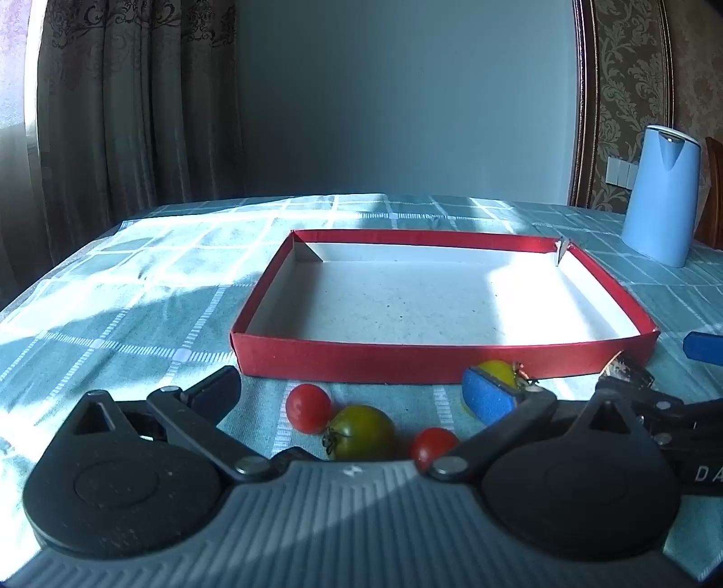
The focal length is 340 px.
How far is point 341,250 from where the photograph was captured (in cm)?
35.3

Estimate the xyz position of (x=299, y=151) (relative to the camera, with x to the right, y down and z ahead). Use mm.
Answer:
(-199, -504, 1175)

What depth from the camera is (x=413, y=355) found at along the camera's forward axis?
18.6cm

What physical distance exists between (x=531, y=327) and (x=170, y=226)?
0.521m

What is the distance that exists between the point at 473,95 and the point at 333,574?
1.185 metres

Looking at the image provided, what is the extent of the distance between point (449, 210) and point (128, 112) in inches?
31.84

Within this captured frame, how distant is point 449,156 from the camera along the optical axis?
1050 mm

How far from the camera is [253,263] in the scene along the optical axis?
0.356 metres

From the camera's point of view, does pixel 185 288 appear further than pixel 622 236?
No

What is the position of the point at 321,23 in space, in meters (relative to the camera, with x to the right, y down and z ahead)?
(-0.113, -0.940, 0.930)

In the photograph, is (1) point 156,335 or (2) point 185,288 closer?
(1) point 156,335

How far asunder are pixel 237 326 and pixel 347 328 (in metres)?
0.086

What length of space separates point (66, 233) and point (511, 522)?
38.30 inches

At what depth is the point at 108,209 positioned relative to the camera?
0.700 metres

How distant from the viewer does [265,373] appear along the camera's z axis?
0.199m

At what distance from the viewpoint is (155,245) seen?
41.1 cm

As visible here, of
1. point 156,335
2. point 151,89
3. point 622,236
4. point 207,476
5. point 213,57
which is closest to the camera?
point 207,476

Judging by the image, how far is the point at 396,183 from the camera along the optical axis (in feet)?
3.758

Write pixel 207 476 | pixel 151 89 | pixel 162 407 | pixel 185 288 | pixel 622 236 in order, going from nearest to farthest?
1. pixel 207 476
2. pixel 162 407
3. pixel 185 288
4. pixel 622 236
5. pixel 151 89

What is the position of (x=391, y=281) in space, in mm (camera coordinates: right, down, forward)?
(36, -5, 317)

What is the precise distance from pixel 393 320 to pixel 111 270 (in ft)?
1.144

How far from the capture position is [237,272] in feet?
1.101

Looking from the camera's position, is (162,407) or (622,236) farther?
(622,236)
